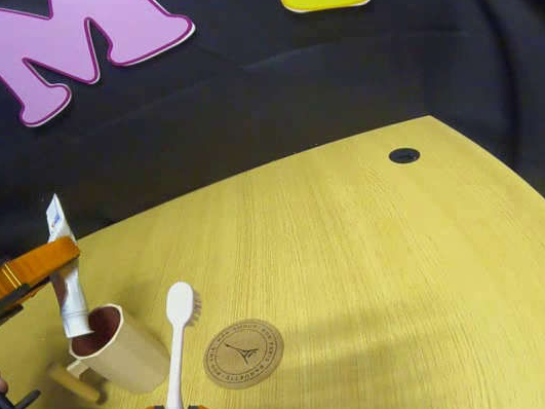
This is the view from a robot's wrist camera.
- Estimate how far from the lens the beige cup at 123,354 is. Answer in cm. Roughly is fine. Reply in plain English.
- About 26cm from the camera.
- Is the gap between the camera and the toothpaste at 67,284 smaller than 10cm?
- no
- Estimate how far from the lens the wooden desktop at 428,300 is. Answer in cm. Roughly is fine. Reply in plain English.
- I'd say 29cm.
- Depth estimate for the round brown coaster at 244,354, please. Answer in cm. Roughly is fine. Reply in plain English.
- Estimated at 31cm.
- Is the spot at pixel 375,257 in excess of 20cm from the lens?
- yes
